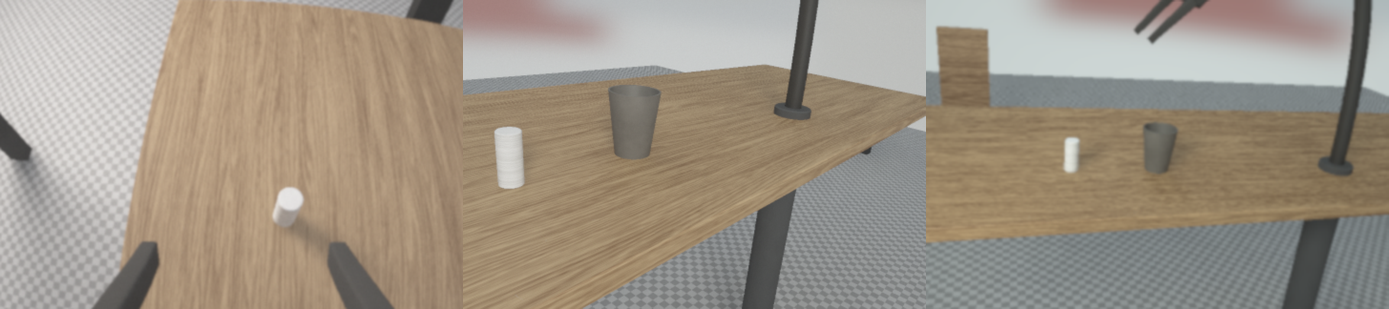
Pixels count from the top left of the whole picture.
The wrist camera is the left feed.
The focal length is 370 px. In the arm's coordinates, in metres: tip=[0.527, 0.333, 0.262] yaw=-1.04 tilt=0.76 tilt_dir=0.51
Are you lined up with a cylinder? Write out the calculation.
Cylinder: at (287, 207)
Spot straight below the gripper: (240, 302)
Offset right in the picture ≈ 0.059 m
Offset up in the picture ≈ 0.111 m
Picture right, in the arm's axes = (cos(yaw), sin(yaw)) = (cos(-1.04), sin(-1.04)) = (0.506, -0.862)
Picture up, in the arm's axes = (-sin(yaw), cos(yaw)) = (0.862, 0.506)
Move = offset right × picture right + offset up × picture up = 0.059 × (0.506, -0.862) + 0.111 × (0.862, 0.506) = (0.126, 0.005) m
New position = tip + move = (0.527, 0.333) + (0.126, 0.005) = (0.653, 0.338) m
Distance to move = √(0.126² + 0.005²) = 0.126 m
Lined up (within 0.02 m)? 0.126 ≥ 0.02, so no
